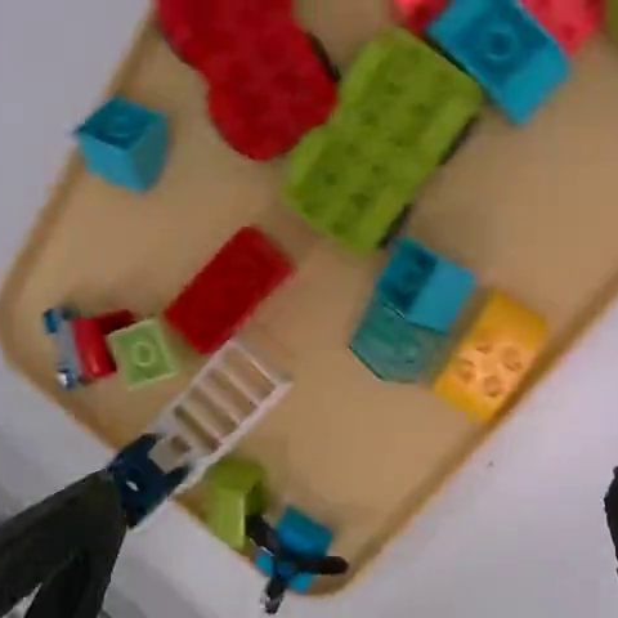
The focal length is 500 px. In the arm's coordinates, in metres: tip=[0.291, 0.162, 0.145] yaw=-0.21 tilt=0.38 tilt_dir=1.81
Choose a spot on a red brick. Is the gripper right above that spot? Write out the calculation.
Red brick: at (227, 289)
Spot straight below the gripper: (421, 345)
Offset right in the image ~ -0.099 m
Offset up in the image ~ 0.029 m
Image right, in the arm's axes = (cos(yaw), sin(yaw)) = (cos(-0.21), sin(-0.21)) = (0.978, -0.208)
Image up, in the arm's axes = (-sin(yaw), cos(yaw)) = (0.208, 0.978)
Move = offset right * image right + offset up * image up = -0.099 * (0.978, -0.208) + 0.029 * (0.208, 0.978) = (-0.091, 0.049) m
Goal = tip + move = (0.291, 0.162) + (-0.091, 0.049) = (0.200, 0.211) m
Distance to move = sqrt((-0.091)**2 + 0.049**2) = 0.103 m
Lined up (within 0.02 m)? 0.103 >= 0.02, so no
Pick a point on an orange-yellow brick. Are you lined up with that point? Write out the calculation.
Orange-yellow brick: at (491, 357)
Spot straight below the gripper: (421, 345)
Offset right in the image ~ 0.034 m
Offset up in the image ~ -0.004 m
Image right, in the arm's axes = (cos(yaw), sin(yaw)) = (cos(-0.21), sin(-0.21)) = (0.978, -0.208)
Image up, in the arm's axes = (-sin(yaw), cos(yaw)) = (0.208, 0.978)
Move = offset right * image right + offset up * image up = 0.034 * (0.978, -0.208) + (-0.004) * (0.208, 0.978) = (0.032, -0.011) m
Goal = tip + move = (0.291, 0.162) + (0.032, -0.011) = (0.323, 0.151) m
Distance to move = sqrt(0.032**2 + (-0.011)**2) = 0.034 m
Lined up (within 0.02 m)? 0.034 >= 0.02, so no
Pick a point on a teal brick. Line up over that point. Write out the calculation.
Teal brick: at (415, 301)
Spot straight below the gripper: (421, 345)
Offset right in the image ~ -0.002 m
Offset up in the image ~ 0.024 m
Image right, in the arm's axes = (cos(yaw), sin(yaw)) = (cos(-0.21), sin(-0.21)) = (0.978, -0.208)
Image up, in the arm's axes = (-sin(yaw), cos(yaw)) = (0.208, 0.978)
Move = offset right * image right + offset up * image up = -0.002 * (0.978, -0.208) + 0.024 * (0.208, 0.978) = (0.003, 0.024) m
Goal = tip + move = (0.291, 0.162) + (0.003, 0.024) = (0.294, 0.186) m
Distance to move = sqrt(0.003**2 + 0.024**2) = 0.024 m
Lined up already (within 0.02 m)? 0.024 >= 0.02, so no
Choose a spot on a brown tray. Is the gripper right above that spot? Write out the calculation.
Brown tray: at (339, 438)
Spot straight below the gripper: (421, 345)
Offset right in the image ~ -0.047 m
Offset up in the image ~ -0.058 m
Image right, in the arm's axes = (cos(yaw), sin(yaw)) = (cos(-0.21), sin(-0.21)) = (0.978, -0.208)
Image up, in the arm's axes = (-sin(yaw), cos(yaw)) = (0.208, 0.978)
Move = offset right * image right + offset up * image up = -0.047 * (0.978, -0.208) + (-0.058) * (0.208, 0.978) = (-0.058, -0.047) m
Goal = tip + move = (0.291, 0.162) + (-0.058, -0.047) = (0.233, 0.115) m
Distance to move = sqrt((-0.058)**2 + (-0.047)**2) = 0.075 m
Lined up (within 0.02 m)? 0.075 >= 0.02, so no
